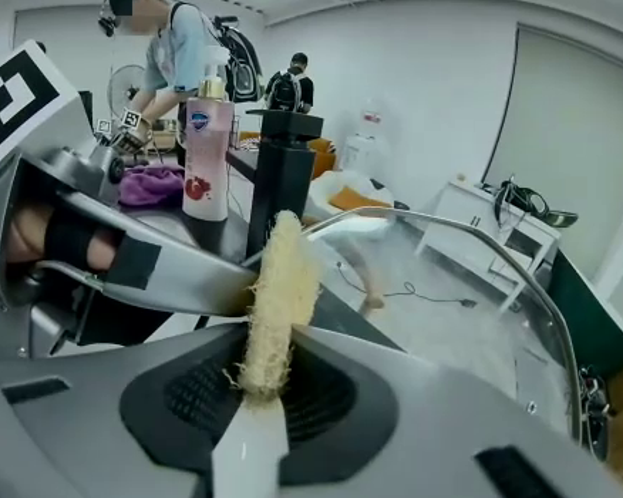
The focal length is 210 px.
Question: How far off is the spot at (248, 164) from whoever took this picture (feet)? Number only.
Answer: 0.7

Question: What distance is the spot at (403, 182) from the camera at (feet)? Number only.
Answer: 7.7

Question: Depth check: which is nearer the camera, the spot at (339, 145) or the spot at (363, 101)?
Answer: spot at (363, 101)

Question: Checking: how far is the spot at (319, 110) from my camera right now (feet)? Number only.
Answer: 9.2

